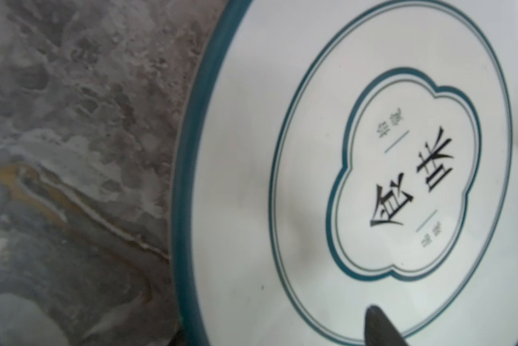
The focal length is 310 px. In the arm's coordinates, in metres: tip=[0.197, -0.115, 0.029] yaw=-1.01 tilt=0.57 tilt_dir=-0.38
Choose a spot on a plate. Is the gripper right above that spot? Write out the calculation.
Plate: at (388, 120)
Where the gripper would land: (282, 313)
Error right in the picture ≈ 0.047 m
Error up in the picture ≈ 0.056 m
Picture right, in the arm's axes = (cos(yaw), sin(yaw)) = (cos(-1.01), sin(-1.01)) = (0.532, -0.847)
Picture up, in the arm's axes = (-sin(yaw), cos(yaw)) = (0.847, 0.532)
Move = error right * picture right + error up * picture up = 0.047 * (0.532, -0.847) + 0.056 * (0.847, 0.532) = (0.072, -0.010) m
Target = tip + move = (0.197, -0.115) + (0.072, -0.010) = (0.269, -0.125) m
Length of the move = sqrt(0.072^2 + (-0.010)^2) = 0.073 m
Lined up (within 0.02 m)? 0.073 >= 0.02, so no
